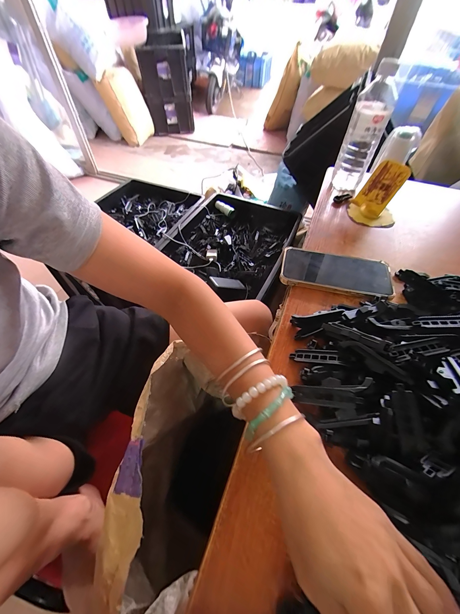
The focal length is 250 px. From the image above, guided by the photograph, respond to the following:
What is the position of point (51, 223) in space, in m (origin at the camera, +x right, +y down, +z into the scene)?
(-0.131, -0.061, 0.180)

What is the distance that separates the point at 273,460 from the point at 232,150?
2.50 metres

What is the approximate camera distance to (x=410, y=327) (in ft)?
0.97

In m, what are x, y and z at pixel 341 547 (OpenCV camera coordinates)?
(0.070, 0.150, 0.153)

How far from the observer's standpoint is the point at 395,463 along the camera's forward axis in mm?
212

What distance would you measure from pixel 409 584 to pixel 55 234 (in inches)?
13.19

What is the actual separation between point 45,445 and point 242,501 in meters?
0.24

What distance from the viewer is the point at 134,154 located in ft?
7.13

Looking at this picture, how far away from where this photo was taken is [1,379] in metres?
0.23

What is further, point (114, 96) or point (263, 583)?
point (114, 96)

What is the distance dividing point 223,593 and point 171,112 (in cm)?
295.5

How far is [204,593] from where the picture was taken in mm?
186

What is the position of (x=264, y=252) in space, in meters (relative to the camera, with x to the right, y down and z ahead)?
(0.131, -0.206, 0.932)

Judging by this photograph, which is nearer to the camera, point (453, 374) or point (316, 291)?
point (453, 374)

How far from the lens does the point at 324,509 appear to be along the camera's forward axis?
16.6 cm

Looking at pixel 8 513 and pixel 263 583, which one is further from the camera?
pixel 263 583

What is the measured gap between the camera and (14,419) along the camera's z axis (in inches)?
10.03

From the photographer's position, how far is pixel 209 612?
180 mm

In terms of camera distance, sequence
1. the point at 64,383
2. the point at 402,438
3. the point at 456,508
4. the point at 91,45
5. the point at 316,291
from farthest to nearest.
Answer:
the point at 91,45
the point at 316,291
the point at 64,383
the point at 402,438
the point at 456,508

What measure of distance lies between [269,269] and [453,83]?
5.489 ft

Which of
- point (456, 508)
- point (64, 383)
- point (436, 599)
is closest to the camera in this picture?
point (436, 599)

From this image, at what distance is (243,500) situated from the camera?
0.729ft

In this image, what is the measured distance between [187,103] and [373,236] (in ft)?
8.36
